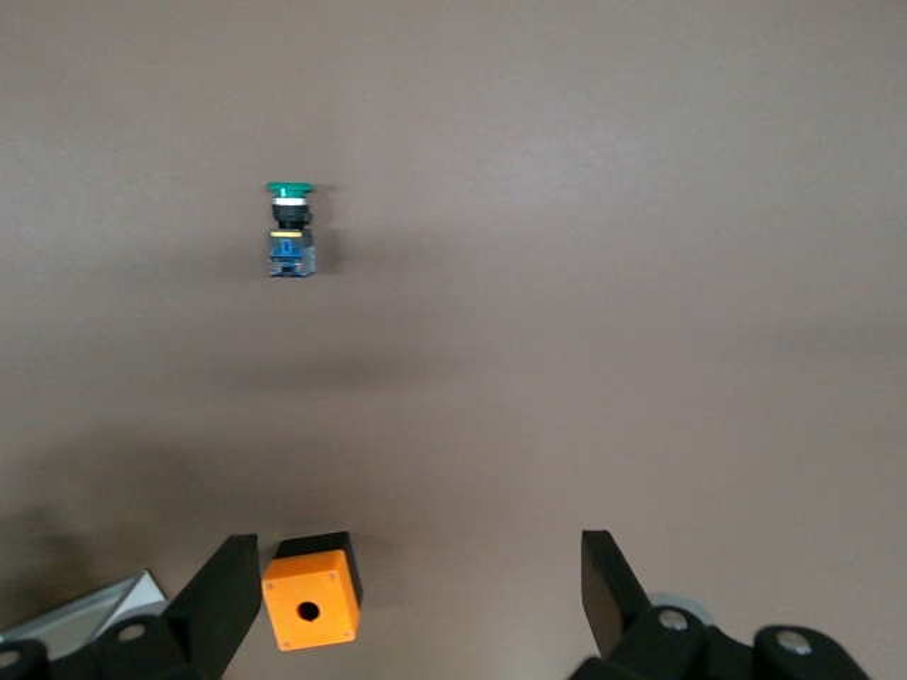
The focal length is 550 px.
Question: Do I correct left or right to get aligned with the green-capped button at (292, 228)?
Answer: left

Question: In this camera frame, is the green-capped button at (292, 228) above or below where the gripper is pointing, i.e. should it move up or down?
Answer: up

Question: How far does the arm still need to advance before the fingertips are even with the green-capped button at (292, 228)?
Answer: approx. 31.0 cm

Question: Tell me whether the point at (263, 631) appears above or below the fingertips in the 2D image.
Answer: below

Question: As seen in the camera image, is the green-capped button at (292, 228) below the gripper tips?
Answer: no

